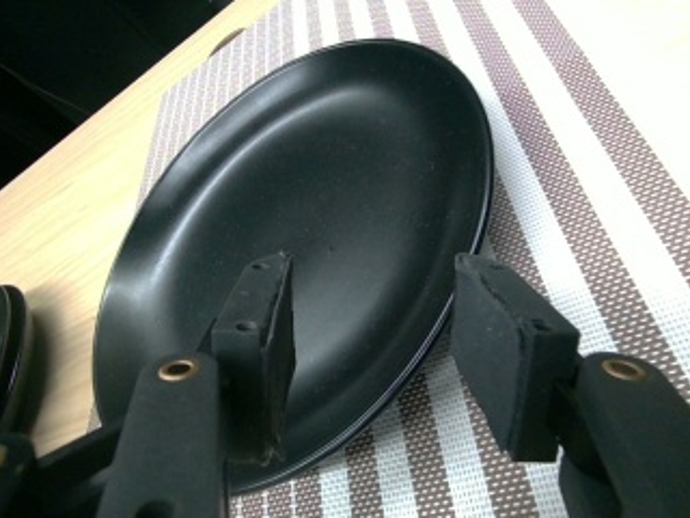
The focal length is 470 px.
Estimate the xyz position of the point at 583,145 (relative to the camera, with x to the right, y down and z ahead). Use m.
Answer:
(0.083, -0.040, 0.165)

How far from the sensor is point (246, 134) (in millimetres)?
274

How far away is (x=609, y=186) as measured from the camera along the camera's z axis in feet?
0.502

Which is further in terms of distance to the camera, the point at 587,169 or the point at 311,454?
the point at 587,169

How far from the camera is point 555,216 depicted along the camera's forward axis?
6.25 inches

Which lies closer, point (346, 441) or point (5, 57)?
point (346, 441)

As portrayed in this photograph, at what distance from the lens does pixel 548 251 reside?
15.4 cm

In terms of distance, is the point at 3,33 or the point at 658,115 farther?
the point at 3,33

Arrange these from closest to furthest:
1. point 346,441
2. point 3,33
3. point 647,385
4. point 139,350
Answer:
point 647,385, point 346,441, point 139,350, point 3,33

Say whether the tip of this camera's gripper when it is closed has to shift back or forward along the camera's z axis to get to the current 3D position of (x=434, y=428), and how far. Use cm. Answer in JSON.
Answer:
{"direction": "forward", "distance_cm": 3.5}

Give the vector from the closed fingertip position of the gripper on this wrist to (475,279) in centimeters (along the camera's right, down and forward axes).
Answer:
(1.9, -0.3, -2.3)

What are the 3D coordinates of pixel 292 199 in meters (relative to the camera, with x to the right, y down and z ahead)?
(-0.027, -0.030, 0.235)

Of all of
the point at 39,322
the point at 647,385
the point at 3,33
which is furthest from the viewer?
the point at 3,33

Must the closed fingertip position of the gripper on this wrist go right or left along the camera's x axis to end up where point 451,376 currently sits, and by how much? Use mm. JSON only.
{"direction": "right", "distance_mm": 28}

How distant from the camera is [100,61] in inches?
61.09

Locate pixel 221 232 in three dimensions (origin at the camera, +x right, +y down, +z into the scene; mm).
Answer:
(-68, -15, 254)

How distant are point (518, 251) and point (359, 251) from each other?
64mm

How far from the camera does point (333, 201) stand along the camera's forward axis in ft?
0.715

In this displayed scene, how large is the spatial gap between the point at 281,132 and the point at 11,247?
369 mm

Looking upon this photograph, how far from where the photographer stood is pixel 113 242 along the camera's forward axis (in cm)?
33.7

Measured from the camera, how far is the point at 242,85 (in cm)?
33.7

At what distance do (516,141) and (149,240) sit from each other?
7.85 inches

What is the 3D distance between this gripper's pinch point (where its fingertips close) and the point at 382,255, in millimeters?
76

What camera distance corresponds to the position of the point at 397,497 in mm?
144

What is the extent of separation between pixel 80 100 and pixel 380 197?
5.690 feet

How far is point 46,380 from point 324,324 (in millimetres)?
223
